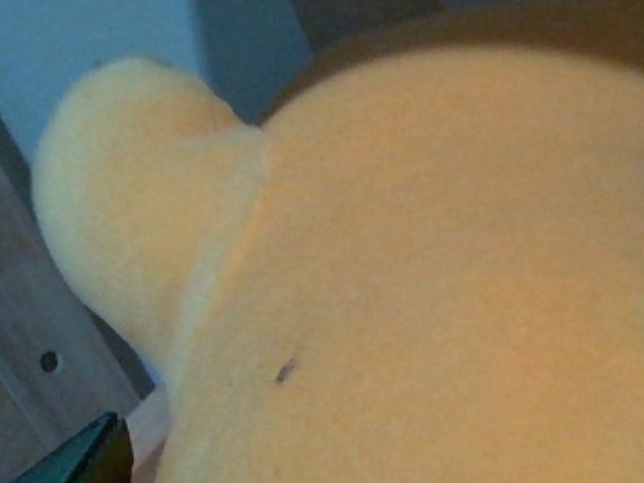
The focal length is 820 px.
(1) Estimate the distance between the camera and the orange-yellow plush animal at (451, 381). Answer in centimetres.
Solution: 7 centimeters
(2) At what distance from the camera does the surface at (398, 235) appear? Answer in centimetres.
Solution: 8 centimeters
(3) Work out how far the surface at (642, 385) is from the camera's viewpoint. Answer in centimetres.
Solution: 6 centimeters
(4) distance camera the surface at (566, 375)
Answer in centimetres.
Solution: 6 centimeters
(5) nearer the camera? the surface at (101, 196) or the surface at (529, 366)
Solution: the surface at (529, 366)
